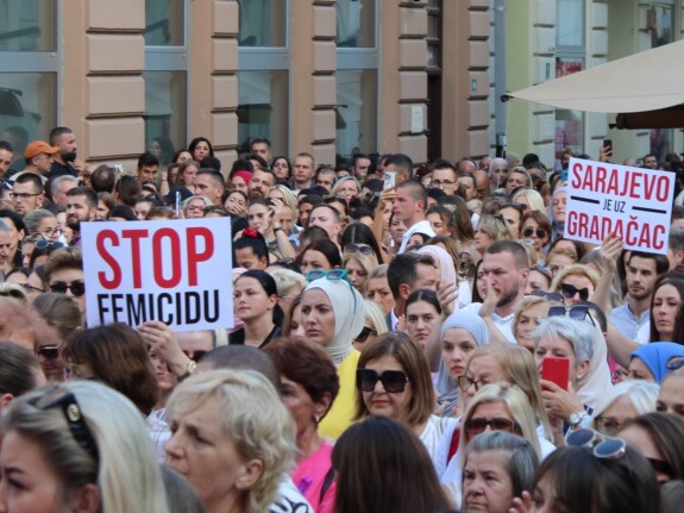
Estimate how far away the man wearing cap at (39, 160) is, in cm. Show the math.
Edges: (44, 140), (29, 172)
True span ≈ 27.0 cm
Span in the image = √((44 - 29)² + (172 - 140)²) = 35 px
Focal length ≈ 2110 px
Depth = focal length × true span / span in the image = 2110 × 27.0 / 35 = 1627.7 cm
